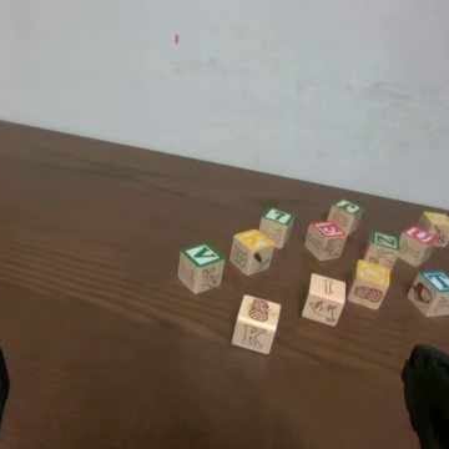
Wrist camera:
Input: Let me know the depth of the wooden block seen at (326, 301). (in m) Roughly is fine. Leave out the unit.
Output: 0.34
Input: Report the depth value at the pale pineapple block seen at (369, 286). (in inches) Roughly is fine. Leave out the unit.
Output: 14
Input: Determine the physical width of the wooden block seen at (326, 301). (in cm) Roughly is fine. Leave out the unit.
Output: 3
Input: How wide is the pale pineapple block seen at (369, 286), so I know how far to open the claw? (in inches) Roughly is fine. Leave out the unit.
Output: 1
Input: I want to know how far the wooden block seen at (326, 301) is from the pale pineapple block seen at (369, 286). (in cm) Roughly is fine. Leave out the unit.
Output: 6
